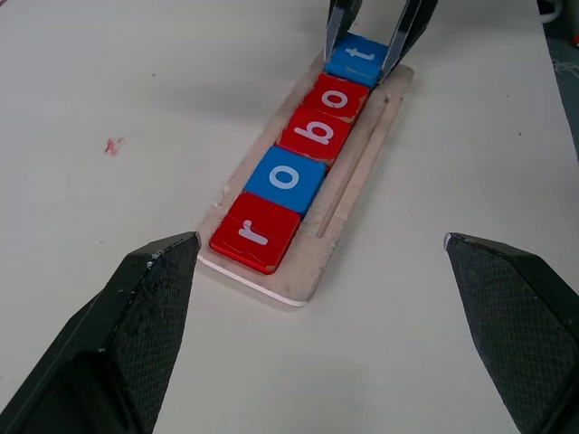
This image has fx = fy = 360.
Determine the distance from the long narrow pale wooden tray located at (362,167) to point (355,186). (in millimeters)

Straight line: 13 mm.

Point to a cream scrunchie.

I don't see a cream scrunchie.

Calculate the distance from point (498,330) to point (212,173). (in millimeters)

Close to 146 mm.

How far is point (441,131) from where the picture was taken? (in millimeters)

212 mm from the camera.

